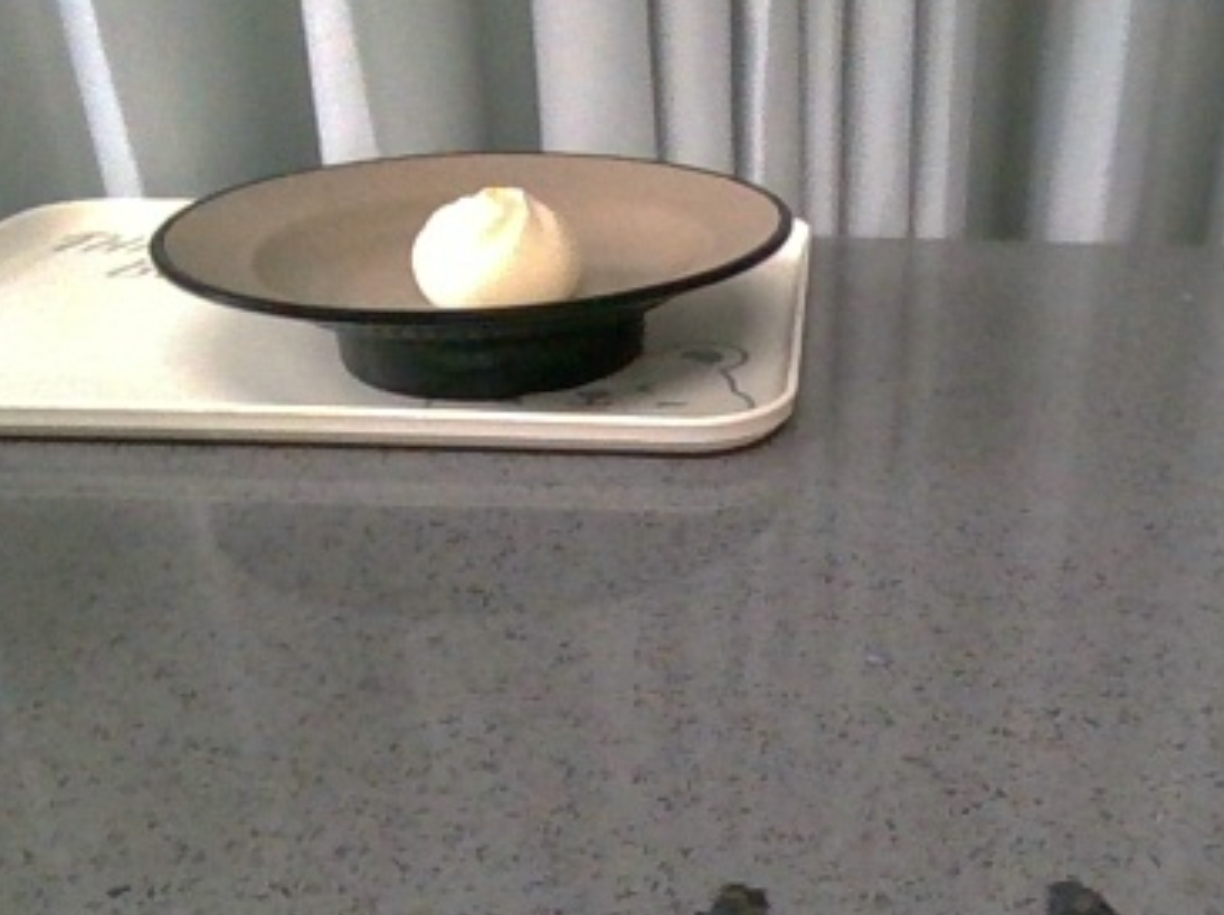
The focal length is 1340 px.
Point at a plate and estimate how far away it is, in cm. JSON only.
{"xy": [310, 246], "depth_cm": 51.9}
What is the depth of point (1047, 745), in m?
0.298
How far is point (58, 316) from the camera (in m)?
0.553
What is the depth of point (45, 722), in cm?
30.4
